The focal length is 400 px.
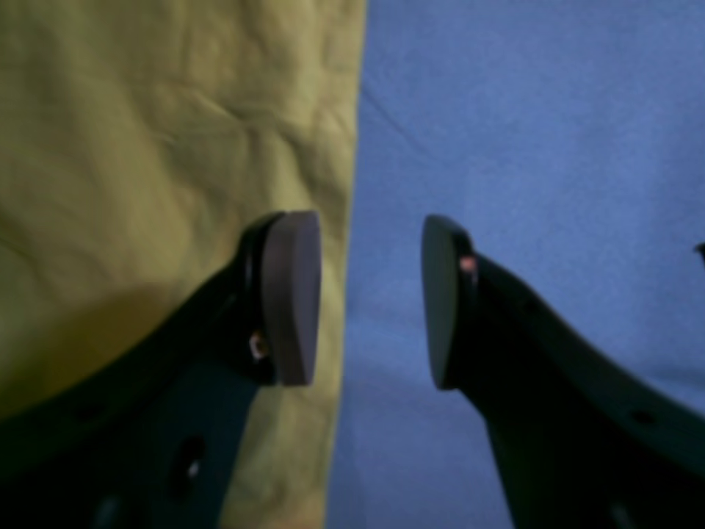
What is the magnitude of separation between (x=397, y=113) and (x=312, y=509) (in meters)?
0.195

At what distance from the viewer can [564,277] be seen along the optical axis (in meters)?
0.198

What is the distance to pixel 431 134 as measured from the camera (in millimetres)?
203

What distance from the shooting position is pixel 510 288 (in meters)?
0.080

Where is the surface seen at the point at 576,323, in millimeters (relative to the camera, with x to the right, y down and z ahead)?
(112, 30, 197)

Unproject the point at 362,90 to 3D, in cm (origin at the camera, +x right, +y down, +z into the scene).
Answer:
(0.5, -8.8, 20.4)

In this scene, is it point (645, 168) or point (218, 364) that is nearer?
point (218, 364)

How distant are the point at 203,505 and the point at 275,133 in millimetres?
165

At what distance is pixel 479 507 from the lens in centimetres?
18.8

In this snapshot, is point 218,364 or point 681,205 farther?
point 681,205

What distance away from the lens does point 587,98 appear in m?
0.207

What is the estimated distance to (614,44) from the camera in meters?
0.210

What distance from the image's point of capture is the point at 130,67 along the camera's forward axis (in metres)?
0.199

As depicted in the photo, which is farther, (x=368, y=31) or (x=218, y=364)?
(x=368, y=31)

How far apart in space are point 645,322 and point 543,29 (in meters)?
0.162

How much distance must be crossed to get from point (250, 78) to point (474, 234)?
0.136 metres

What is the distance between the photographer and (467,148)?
0.665 feet

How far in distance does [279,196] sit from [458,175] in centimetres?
9.0

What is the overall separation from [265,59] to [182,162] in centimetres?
6.6

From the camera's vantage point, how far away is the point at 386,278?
197mm

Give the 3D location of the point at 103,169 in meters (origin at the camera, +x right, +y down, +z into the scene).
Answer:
(-0.116, -0.044, 0.192)
